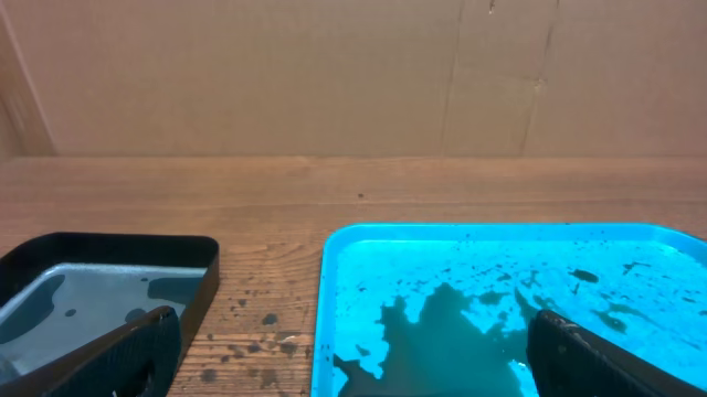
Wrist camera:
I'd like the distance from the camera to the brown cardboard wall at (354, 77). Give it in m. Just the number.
0.552
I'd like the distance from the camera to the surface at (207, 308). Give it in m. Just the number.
0.310
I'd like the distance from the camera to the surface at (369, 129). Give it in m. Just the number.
0.595
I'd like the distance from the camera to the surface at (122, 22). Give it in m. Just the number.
0.510
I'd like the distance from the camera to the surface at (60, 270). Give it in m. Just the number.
0.346
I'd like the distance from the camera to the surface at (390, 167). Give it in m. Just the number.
0.580
